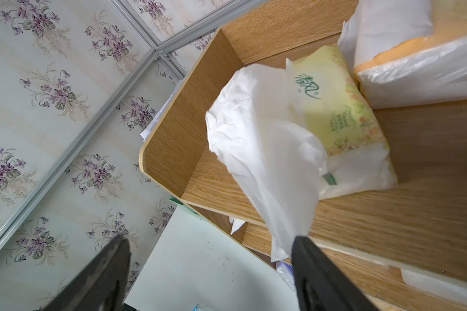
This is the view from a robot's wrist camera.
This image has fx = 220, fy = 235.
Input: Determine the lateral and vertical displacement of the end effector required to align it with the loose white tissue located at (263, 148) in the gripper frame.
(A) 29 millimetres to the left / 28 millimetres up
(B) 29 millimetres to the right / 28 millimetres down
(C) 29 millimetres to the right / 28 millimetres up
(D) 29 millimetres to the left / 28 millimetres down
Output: (C)
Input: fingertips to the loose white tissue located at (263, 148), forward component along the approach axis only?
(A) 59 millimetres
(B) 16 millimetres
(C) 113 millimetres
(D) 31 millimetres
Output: (D)
